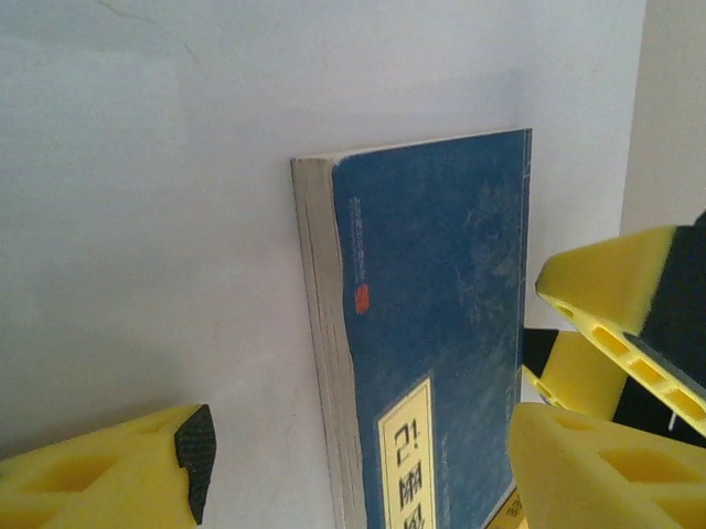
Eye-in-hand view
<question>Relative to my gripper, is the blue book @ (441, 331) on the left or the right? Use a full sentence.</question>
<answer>Relative to my fingers, the blue book @ (441, 331) is on my right.</answer>
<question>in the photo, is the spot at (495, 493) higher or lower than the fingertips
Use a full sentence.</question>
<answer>The spot at (495, 493) is lower in the photo.</answer>
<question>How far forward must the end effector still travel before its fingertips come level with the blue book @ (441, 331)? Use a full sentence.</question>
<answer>The axial distance from the jaws to the blue book @ (441, 331) is 5.7 centimetres.</answer>
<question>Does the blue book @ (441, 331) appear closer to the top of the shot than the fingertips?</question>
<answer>Yes.</answer>
